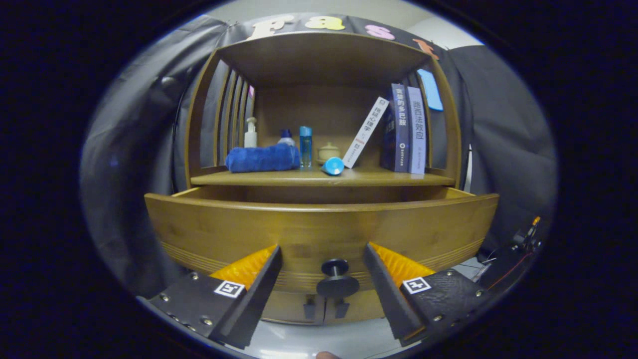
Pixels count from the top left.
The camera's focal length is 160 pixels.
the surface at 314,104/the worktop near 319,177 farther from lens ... the surface at 314,104
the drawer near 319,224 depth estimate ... 6 inches
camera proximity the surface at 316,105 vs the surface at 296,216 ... the surface at 296,216
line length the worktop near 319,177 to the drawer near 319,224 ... 5 inches
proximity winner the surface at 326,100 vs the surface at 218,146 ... the surface at 218,146
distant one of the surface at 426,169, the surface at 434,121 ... the surface at 434,121
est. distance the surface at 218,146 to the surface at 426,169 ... 21 inches
